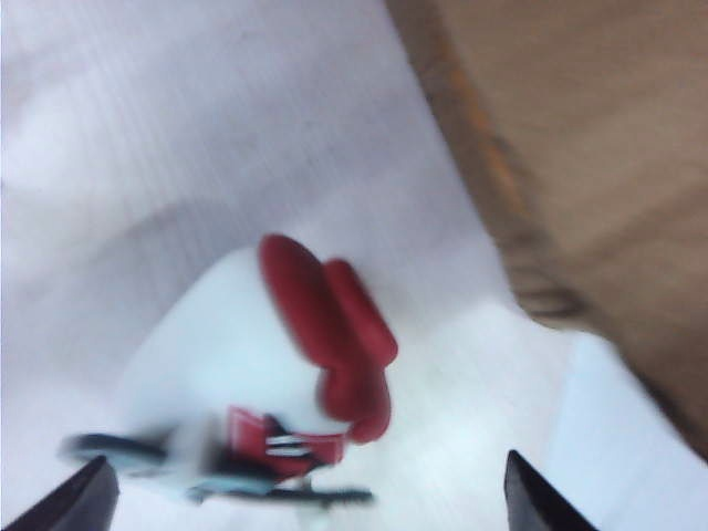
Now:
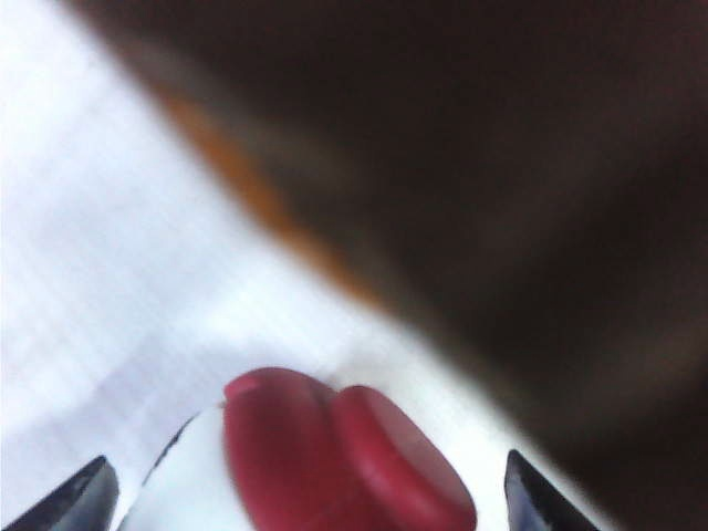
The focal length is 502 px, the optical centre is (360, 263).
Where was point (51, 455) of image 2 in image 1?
[145, 296]
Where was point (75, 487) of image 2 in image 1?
on the gripper
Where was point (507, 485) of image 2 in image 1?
on the gripper
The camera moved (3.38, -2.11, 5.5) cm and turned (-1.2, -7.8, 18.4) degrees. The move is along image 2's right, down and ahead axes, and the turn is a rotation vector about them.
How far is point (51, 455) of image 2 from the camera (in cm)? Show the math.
Match in image 1: (145, 296)
Lens distortion: small
With the camera's turn undone = (145, 296) rotated by (1.2, 7.8, -18.4) degrees = (240, 337)
Shift in x = 240 - 51 = 189 px
Pixels from centre = 240 - 360 = -120 px
Depth = (focal length * move right - pixels from centre * move ahead) / shift = (502 * 3.38 - (-120) * 5.5) / 189 = (1696.76 - (-660)) / 189 = 2356.76 / 189 = 12.5 cm
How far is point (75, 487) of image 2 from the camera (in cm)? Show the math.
Match in image 1: it moves with the camera, so can't triangulate
Depth by eye ≈ 8.4 cm
